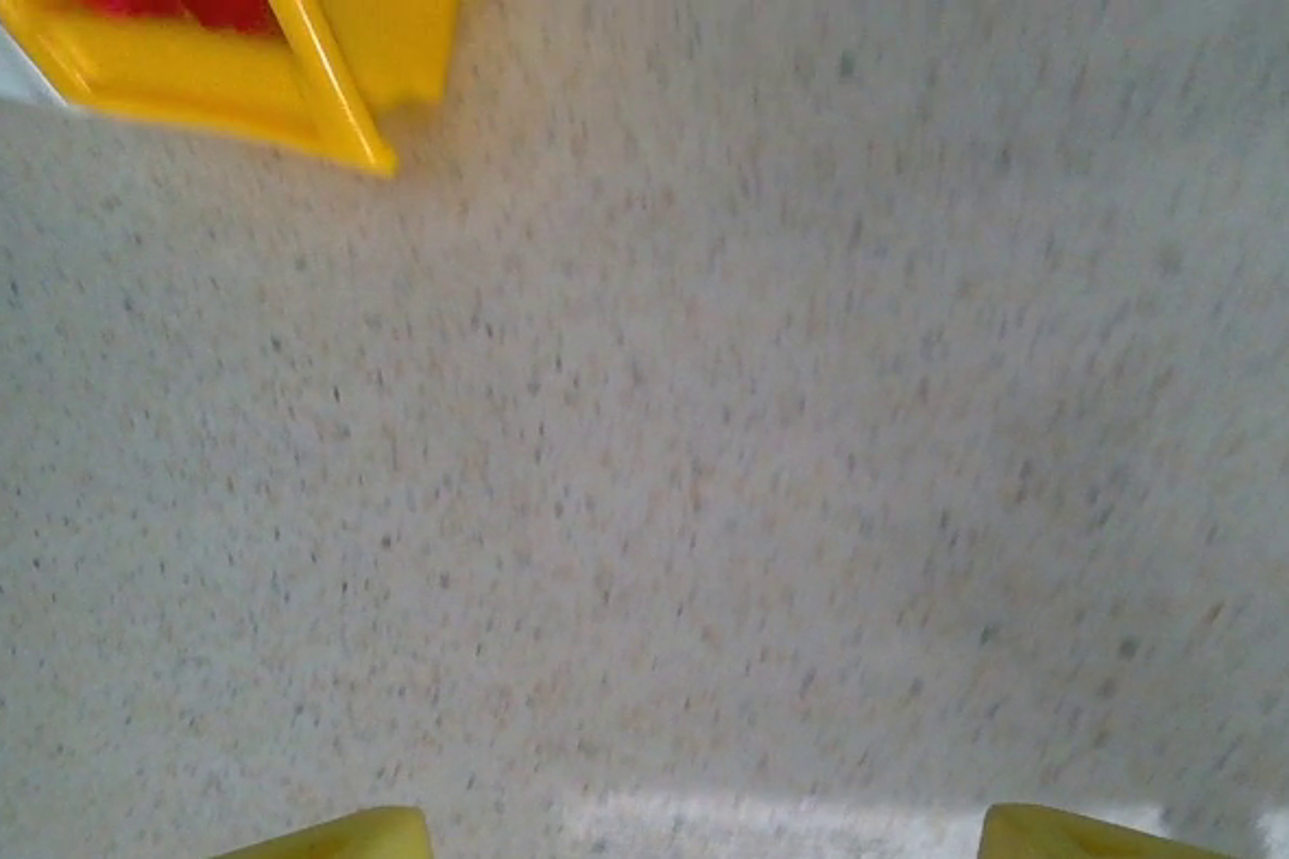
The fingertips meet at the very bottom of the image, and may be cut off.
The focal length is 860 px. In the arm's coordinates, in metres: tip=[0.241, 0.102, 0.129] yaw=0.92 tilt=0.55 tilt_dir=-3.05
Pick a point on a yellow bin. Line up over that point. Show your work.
Yellow bin: at (306, 88)
Spot straight below the gripper: (893, 644)
Offset right in the image ≈ -0.126 m
Offset up in the image ≈ 0.132 m
Image right, in the arm's axes = (cos(yaw), sin(yaw)) = (cos(0.92), sin(0.92)) = (0.606, 0.796)
Image up, in the arm's axes = (-sin(yaw), cos(yaw)) = (-0.796, 0.606)
Move = offset right × image right + offset up × image up = -0.126 × (0.606, 0.796) + 0.132 × (-0.796, 0.606) = (-0.181, -0.020) m
Goal = tip + move = (0.241, 0.102) + (-0.181, -0.020) = (0.060, 0.082) m
Distance to move = √((-0.181)² + (-0.020)²) = 0.182 m
Already lined up (within 0.02 m)? 0.182 ≥ 0.02, so no
